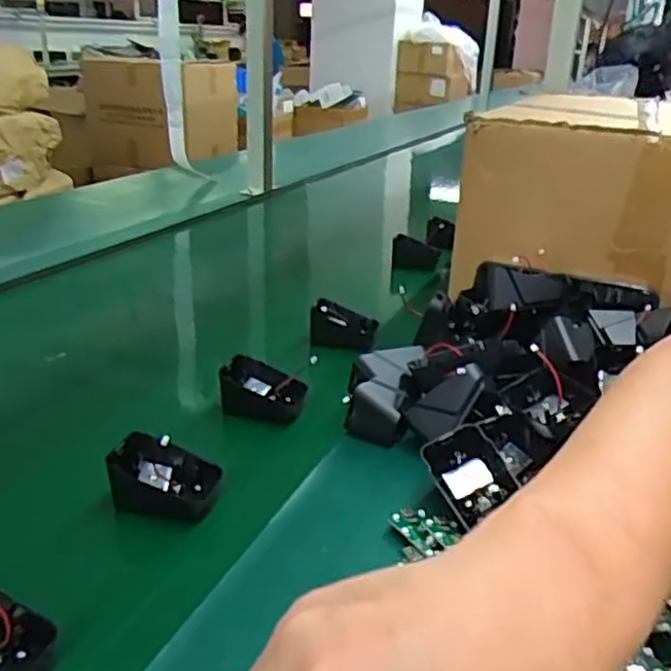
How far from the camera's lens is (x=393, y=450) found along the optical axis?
0.51m

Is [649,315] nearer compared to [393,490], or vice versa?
[393,490]

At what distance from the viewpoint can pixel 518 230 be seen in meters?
0.66

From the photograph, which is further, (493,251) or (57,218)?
(57,218)

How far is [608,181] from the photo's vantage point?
619 millimetres

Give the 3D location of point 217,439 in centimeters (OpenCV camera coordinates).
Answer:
(-9.4, 8.3, 55.2)

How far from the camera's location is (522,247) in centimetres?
66.2

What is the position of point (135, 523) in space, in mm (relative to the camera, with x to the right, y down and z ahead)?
(-130, 122, 451)

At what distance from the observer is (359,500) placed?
454 millimetres

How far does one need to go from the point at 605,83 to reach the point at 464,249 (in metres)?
0.62

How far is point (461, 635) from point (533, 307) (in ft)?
1.50

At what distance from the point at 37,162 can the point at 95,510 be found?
1.92 metres

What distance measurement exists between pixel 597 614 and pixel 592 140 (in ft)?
1.72

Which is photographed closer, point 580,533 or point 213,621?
point 580,533

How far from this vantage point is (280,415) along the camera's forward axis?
1.810 feet

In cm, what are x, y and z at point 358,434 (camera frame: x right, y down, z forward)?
(1.8, 7.5, 52.3)

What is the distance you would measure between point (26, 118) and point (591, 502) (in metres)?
2.13

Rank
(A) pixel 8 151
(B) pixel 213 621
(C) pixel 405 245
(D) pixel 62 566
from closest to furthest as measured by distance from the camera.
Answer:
(B) pixel 213 621, (D) pixel 62 566, (C) pixel 405 245, (A) pixel 8 151

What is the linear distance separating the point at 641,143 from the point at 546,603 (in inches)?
20.91

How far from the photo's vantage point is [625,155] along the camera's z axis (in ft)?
1.99

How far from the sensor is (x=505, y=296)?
1.945 feet

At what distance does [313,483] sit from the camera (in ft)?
1.52

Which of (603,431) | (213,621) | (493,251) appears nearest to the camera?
(603,431)
